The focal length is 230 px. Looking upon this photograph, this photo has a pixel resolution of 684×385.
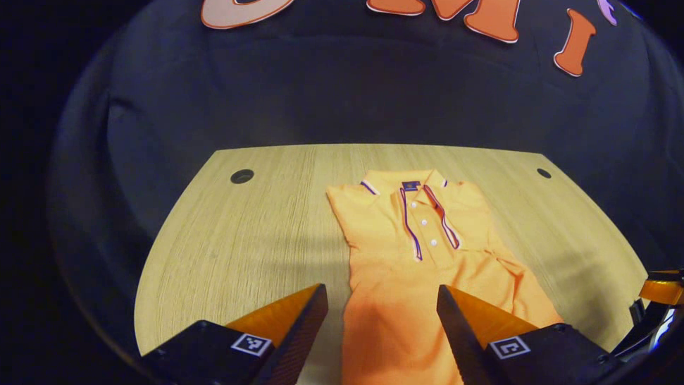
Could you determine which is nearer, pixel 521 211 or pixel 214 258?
pixel 214 258

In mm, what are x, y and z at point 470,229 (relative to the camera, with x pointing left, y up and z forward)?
(-211, -71, 327)

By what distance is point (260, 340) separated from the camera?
0.229 feet

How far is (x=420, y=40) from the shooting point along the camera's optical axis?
1.186 ft

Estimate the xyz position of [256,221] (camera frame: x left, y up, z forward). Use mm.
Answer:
(151, -55, 375)

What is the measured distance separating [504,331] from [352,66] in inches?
21.33

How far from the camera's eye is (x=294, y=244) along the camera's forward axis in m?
0.335

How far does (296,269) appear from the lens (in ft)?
0.979

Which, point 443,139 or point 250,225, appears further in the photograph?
point 443,139

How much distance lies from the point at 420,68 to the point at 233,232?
1.771 feet

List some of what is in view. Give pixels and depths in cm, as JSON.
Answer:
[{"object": "button placket", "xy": [426, 227], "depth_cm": 34.3}, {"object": "wooden worktop", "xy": [251, 247], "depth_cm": 32.9}, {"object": "collar", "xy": [403, 180], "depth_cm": 45.0}]

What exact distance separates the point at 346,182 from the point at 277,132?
0.268 metres

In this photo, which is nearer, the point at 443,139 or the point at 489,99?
the point at 489,99

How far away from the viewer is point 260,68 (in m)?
0.430

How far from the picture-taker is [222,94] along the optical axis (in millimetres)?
477

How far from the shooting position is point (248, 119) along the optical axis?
1.772ft

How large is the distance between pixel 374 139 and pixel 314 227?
1.131 feet

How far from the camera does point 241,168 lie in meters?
0.511
